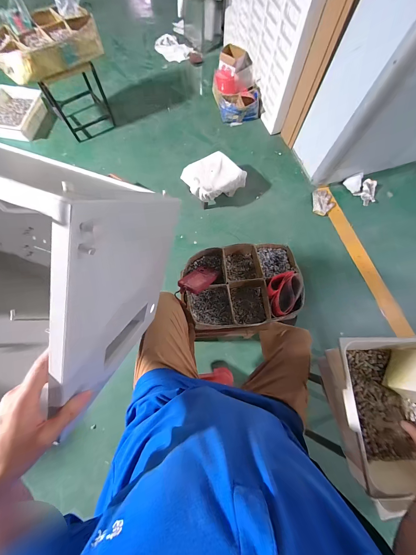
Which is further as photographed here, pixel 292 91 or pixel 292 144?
pixel 292 144

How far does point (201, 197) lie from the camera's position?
126.4 centimetres

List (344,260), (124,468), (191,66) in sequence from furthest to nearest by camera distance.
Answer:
(191,66), (344,260), (124,468)

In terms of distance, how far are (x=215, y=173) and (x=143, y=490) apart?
4.312 feet

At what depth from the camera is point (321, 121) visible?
1.30m

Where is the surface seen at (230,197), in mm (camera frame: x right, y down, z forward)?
(147, -523, 1424)

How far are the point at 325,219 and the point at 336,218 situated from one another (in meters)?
0.09

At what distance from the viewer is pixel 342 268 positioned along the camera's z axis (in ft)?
4.30

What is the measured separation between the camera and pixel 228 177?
1238 millimetres

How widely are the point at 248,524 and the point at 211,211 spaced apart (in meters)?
1.35

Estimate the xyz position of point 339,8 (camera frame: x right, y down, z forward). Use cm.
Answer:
(57.8, -118.7, 95.8)

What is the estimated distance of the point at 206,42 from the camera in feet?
6.00

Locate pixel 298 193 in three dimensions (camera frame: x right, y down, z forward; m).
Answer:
(0.601, -0.560, 1.448)

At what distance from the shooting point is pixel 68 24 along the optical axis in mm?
1119

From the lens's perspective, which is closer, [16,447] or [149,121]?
[16,447]

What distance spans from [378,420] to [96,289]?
692 millimetres

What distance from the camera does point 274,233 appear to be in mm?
1327

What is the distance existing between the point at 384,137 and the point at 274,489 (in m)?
1.87

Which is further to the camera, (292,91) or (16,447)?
(292,91)

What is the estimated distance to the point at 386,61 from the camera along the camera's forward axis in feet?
2.88

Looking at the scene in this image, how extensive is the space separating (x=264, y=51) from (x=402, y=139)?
101.6 cm

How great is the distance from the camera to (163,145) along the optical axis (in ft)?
4.89

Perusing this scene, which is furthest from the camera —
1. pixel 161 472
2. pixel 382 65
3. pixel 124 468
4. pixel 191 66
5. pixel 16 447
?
pixel 191 66
